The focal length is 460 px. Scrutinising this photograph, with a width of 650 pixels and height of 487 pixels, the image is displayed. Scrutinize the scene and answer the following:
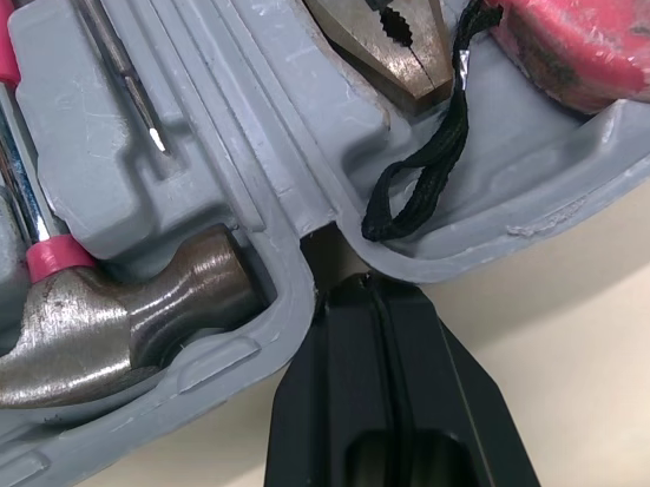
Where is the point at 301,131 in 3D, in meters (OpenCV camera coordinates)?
(-0.005, -0.023, 0.095)

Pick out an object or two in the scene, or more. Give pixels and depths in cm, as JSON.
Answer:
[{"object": "hammer", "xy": [94, 337], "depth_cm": 9.0}]

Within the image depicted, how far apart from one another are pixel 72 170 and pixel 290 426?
74 mm

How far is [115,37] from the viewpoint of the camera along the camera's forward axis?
109 mm

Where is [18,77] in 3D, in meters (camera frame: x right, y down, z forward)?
(-0.073, -0.040, 0.109)

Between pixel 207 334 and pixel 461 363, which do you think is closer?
pixel 461 363

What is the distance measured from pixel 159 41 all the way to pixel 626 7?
95mm

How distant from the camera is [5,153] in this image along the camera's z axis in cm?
10.3

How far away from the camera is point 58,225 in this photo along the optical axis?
99mm

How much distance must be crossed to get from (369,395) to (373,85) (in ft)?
0.216

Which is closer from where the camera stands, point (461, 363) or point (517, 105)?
point (461, 363)

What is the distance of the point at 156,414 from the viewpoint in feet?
0.272

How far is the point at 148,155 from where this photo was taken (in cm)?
10.0

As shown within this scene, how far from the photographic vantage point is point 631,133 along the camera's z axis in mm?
87

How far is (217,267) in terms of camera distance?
0.297 feet

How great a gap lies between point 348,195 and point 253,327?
3.1cm

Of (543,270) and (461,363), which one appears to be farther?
(543,270)

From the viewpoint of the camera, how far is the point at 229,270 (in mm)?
89
